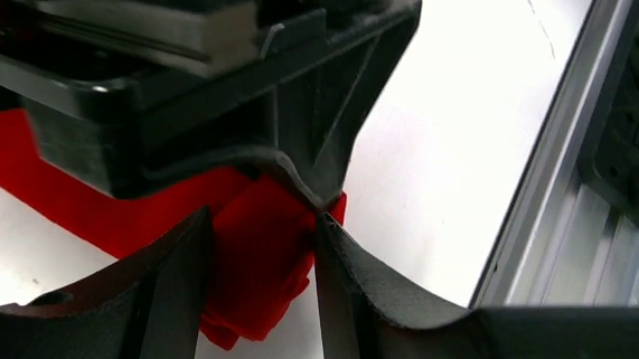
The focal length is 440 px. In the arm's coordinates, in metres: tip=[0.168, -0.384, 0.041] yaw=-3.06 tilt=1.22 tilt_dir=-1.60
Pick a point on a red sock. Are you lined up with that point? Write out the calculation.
Red sock: at (24, 172)
Spot straight below the gripper: (259, 222)
Gap right in the picture ≈ -0.081 m
Gap up in the picture ≈ 0.016 m
Picture right, in the arm's axes = (cos(yaw), sin(yaw)) = (cos(-3.06), sin(-3.06)) = (-0.997, -0.082)
Picture up, in the arm's axes = (-sin(yaw), cos(yaw)) = (0.082, -0.997)
Move = gap right · picture right + gap up · picture up = -0.081 · (-0.997, -0.082) + 0.016 · (0.082, -0.997) = (0.082, -0.009) m
Goal = tip + move = (0.168, -0.384) + (0.082, -0.009) = (0.250, -0.393) m
Distance to move = √(0.082² + (-0.009)²) = 0.082 m
Lined up (within 0.02 m)? 0.082 ≥ 0.02, so no
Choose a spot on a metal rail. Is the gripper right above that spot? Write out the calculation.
Metal rail: at (561, 179)
Spot straight below the gripper: (259, 222)
Gap right in the picture ≈ 0.172 m
Gap up in the picture ≈ 0.041 m
Picture right, in the arm's axes = (cos(yaw), sin(yaw)) = (cos(-3.06), sin(-3.06)) = (-0.997, -0.082)
Picture up, in the arm's axes = (-sin(yaw), cos(yaw)) = (0.082, -0.997)
Move = gap right · picture right + gap up · picture up = 0.172 · (-0.997, -0.082) + 0.041 · (0.082, -0.997) = (-0.168, -0.055) m
Goal = tip + move = (0.168, -0.384) + (-0.168, -0.055) = (0.000, -0.439) m
Distance to move = √((-0.168)² + (-0.055)²) = 0.177 m
Lined up (within 0.02 m)? 0.177 ≥ 0.02, so no
